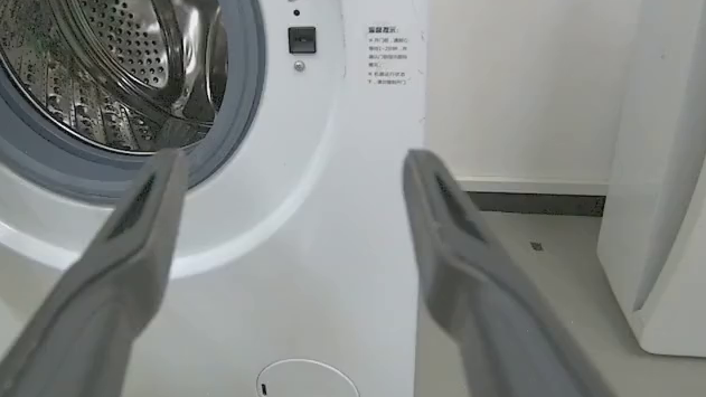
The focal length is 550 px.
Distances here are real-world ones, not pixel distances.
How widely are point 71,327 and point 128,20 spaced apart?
857 mm

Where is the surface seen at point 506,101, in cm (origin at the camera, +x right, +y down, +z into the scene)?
(25.5, -16.6, 95.2)

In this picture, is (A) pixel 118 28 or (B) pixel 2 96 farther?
(A) pixel 118 28

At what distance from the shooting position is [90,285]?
76 millimetres

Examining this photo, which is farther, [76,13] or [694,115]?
[76,13]

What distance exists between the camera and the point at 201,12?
0.787 m

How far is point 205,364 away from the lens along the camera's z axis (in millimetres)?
616

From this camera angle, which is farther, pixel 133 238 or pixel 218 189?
pixel 218 189

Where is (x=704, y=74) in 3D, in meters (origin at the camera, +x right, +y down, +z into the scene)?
(0.360, -0.130, 0.597)

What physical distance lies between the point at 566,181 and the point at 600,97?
0.161m

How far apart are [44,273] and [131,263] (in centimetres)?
57.2

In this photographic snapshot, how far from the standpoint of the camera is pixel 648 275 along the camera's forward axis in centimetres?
75.9

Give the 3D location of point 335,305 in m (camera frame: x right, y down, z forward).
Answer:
(-0.019, 0.103, 0.553)

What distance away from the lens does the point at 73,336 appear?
6.9 centimetres

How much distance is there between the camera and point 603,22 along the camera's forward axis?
870 mm

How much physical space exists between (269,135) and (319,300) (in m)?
0.173

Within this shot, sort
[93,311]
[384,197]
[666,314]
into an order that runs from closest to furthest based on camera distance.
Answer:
1. [93,311]
2. [384,197]
3. [666,314]

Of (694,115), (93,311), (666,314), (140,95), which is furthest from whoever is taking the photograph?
(140,95)

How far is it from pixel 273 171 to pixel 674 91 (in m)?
0.461

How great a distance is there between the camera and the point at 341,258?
1.712 ft

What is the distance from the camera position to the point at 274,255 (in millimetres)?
526

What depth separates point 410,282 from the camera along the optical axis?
52.9 cm

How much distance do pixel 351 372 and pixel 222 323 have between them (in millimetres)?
144
